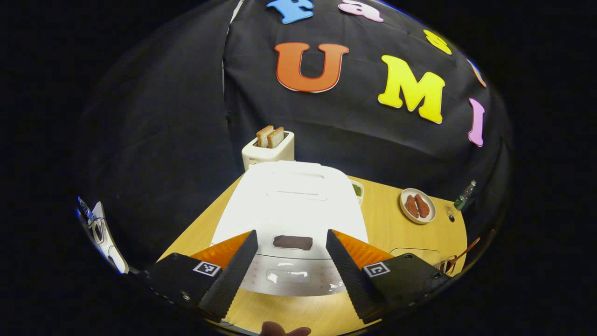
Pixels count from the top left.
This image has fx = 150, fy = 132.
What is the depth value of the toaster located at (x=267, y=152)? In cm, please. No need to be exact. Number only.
42
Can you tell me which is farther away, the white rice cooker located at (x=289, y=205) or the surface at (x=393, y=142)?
surface at (x=393, y=142)
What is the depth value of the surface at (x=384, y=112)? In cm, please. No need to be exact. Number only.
49
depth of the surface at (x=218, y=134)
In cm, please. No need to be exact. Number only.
62
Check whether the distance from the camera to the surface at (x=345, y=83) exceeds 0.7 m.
no
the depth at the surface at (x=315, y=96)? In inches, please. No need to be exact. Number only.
21
